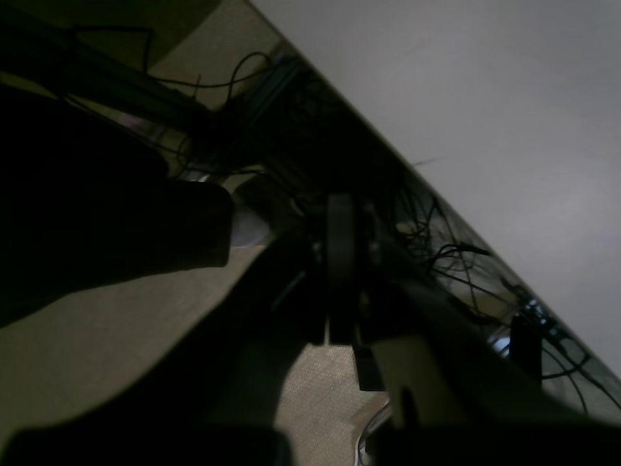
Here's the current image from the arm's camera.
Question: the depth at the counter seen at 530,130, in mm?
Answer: About 138 mm.

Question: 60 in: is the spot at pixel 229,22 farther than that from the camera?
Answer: No.

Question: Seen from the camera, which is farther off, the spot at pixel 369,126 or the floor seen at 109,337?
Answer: The floor seen at 109,337.

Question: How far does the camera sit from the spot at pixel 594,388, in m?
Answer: About 0.79 m.

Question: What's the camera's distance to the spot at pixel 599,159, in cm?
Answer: About 13 cm.

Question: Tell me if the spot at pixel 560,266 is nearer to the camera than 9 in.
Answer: Yes.

